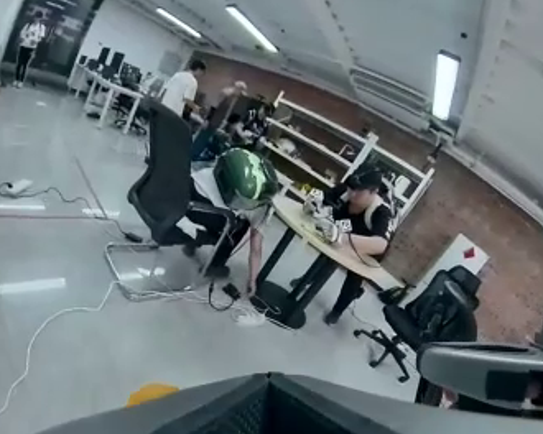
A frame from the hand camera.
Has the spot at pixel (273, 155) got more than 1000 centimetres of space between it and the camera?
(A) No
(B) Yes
(A)
